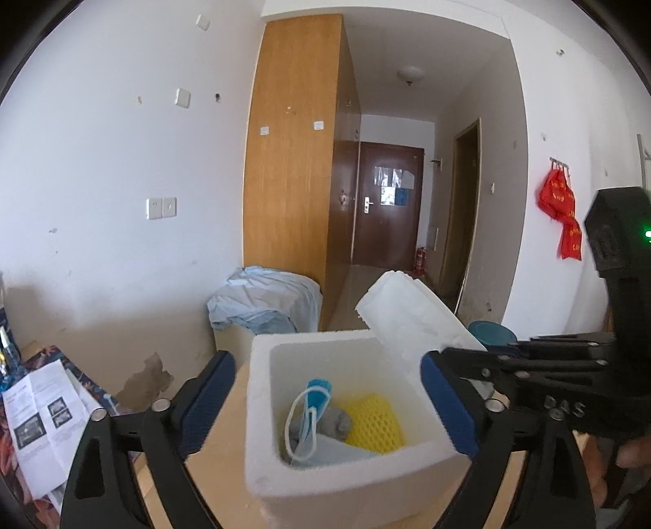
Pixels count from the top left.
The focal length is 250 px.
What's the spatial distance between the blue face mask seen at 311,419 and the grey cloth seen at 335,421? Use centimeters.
9.4 cm
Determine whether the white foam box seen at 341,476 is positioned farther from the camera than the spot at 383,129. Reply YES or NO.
NO
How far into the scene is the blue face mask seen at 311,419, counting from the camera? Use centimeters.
18.2 cm
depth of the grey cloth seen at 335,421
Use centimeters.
25.9 cm
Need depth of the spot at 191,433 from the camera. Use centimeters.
6.6 cm
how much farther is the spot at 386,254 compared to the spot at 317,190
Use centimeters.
250.1 cm
